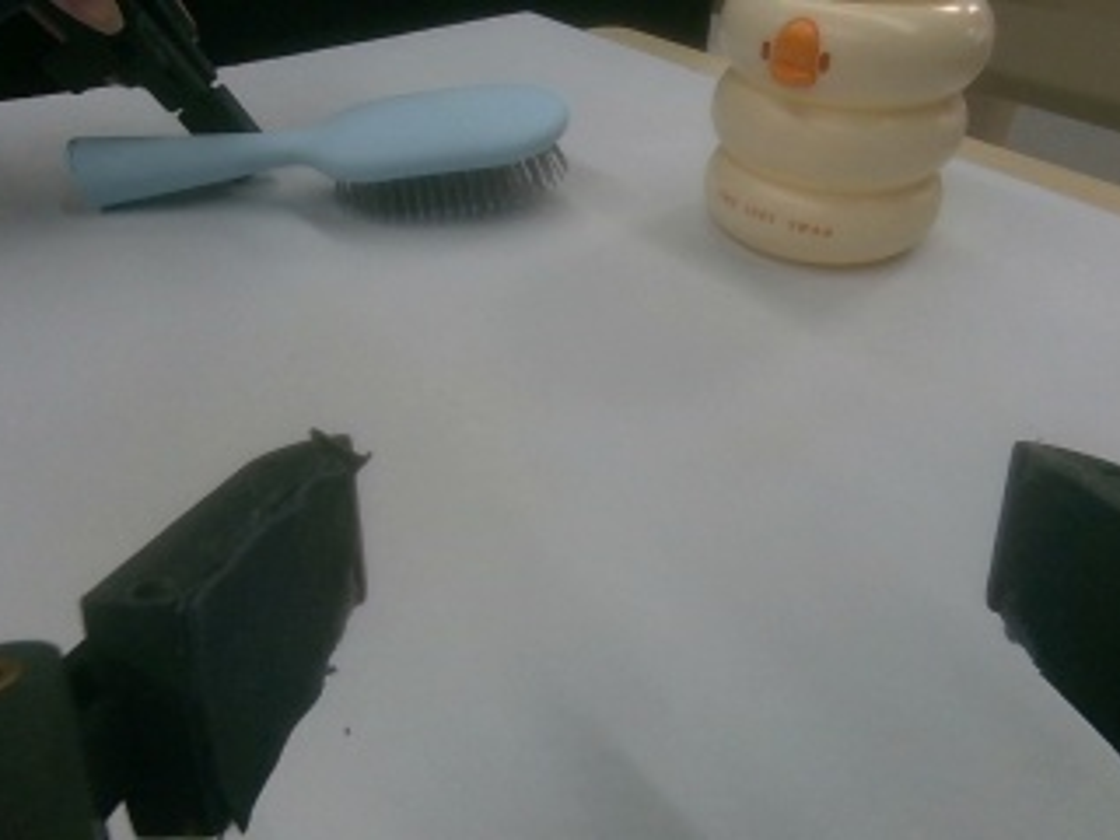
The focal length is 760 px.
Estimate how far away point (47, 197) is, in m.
0.35
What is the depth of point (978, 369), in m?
0.27
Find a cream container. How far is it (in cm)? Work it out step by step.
Position in the image: (838, 106)
Endpoints: (719, 133), (960, 133)
Size in pixels = 960 - 719 = 241 px
True size ≈ 9.3 cm
Distance from the camera = focal length × true size / size in pixels = 760 × 9.3 / 241 = 29.3 cm
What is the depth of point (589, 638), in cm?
18.4
